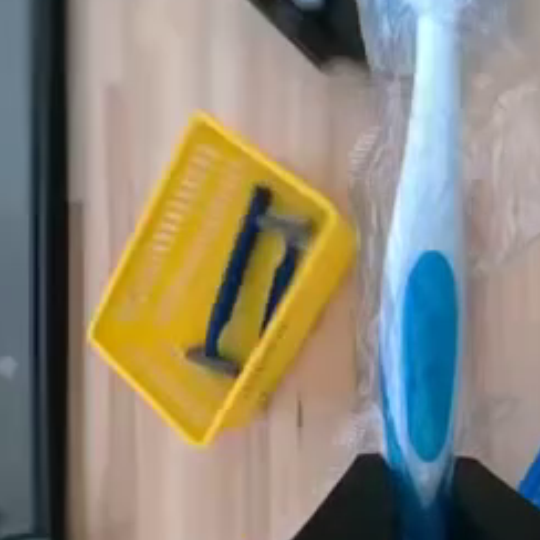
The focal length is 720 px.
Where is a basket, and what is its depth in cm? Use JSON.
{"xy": [158, 299], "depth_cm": 44.4}
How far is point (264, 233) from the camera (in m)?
0.425
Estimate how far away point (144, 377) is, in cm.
41.7
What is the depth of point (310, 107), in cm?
41.4
